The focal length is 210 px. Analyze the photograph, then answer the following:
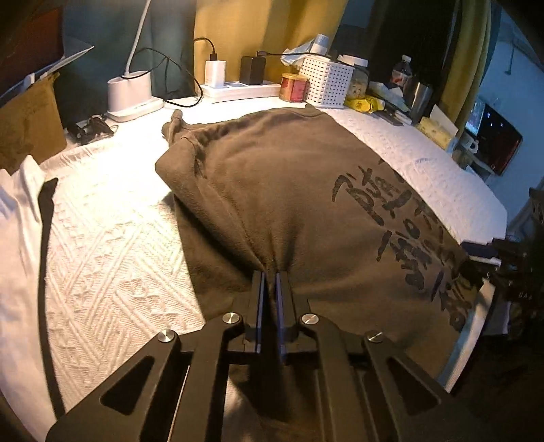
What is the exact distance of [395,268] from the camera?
5.22 inches

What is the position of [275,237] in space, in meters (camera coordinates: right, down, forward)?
(0.003, 0.008, 0.136)

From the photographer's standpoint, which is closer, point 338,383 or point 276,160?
point 338,383

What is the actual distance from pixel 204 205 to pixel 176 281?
2.10 inches

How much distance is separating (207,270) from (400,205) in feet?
0.643

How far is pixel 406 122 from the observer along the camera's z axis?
479 millimetres

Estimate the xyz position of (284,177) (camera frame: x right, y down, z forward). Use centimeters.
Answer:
(1.1, -4.1, 17.5)

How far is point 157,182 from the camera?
17.4 centimetres

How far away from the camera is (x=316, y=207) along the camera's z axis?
6.40 inches

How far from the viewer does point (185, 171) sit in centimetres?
14.4

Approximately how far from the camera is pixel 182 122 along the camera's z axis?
220 millimetres

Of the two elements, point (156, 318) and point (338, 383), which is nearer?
point (338, 383)

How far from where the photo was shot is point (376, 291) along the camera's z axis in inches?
4.70

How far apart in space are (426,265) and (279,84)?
494 mm

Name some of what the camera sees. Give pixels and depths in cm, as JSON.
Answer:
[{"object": "white textured cover", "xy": [112, 258], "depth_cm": 11.8}, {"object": "power strip", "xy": [238, 90], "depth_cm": 34.7}, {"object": "red tin", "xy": [294, 87], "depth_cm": 36.9}, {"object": "white perforated basket", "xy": [326, 82], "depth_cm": 35.3}, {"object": "brown T-shirt", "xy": [289, 190], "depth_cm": 16.5}]

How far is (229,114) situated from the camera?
0.998 ft

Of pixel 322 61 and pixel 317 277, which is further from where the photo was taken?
pixel 322 61

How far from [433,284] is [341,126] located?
245 mm
